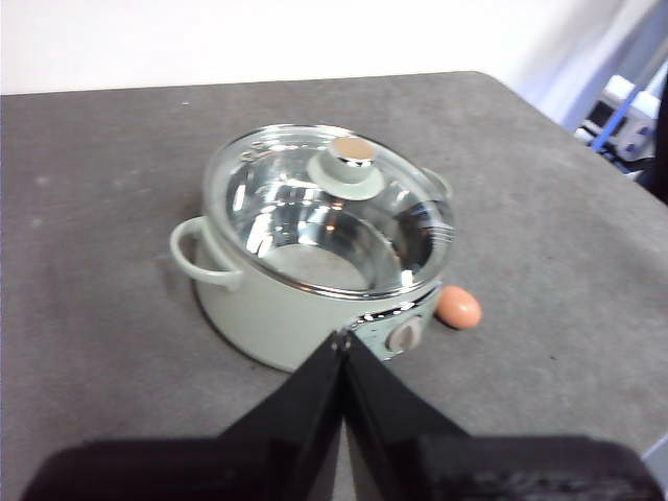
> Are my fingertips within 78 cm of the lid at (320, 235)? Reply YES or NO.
YES
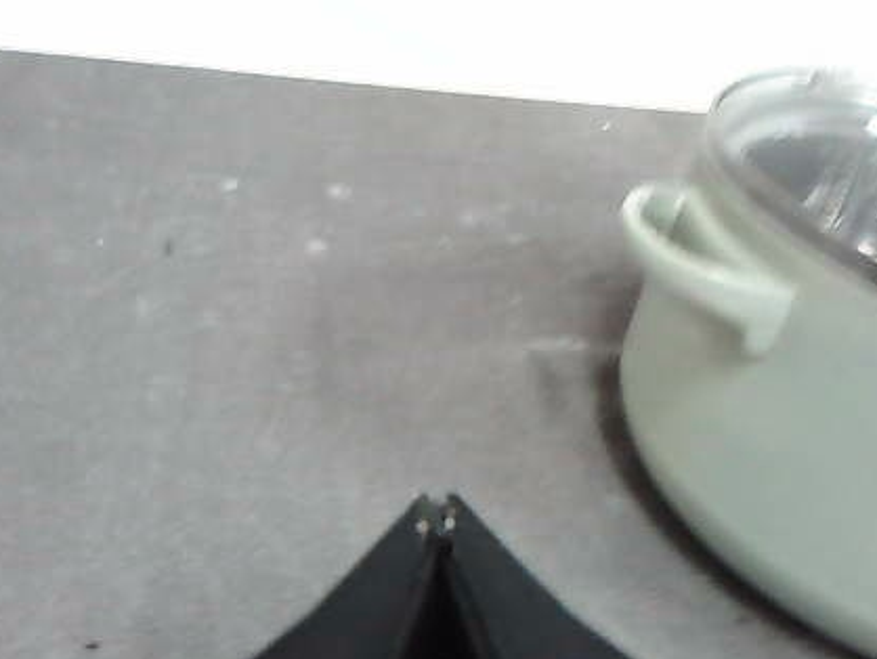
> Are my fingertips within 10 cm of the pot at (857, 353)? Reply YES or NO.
NO
